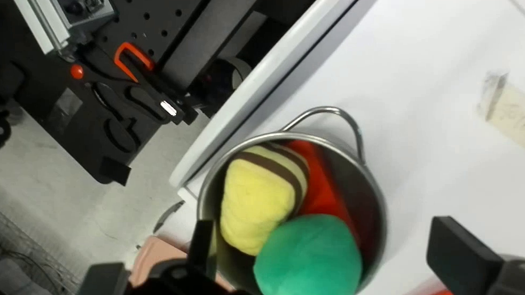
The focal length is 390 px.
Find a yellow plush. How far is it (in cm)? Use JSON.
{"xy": [267, 172], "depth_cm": 23.2}
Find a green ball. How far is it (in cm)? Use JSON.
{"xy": [307, 263], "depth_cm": 22.0}
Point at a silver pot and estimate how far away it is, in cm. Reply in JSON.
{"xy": [362, 195], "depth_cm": 25.7}
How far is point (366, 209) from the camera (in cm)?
25.8
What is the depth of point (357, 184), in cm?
25.7
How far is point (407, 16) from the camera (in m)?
0.241
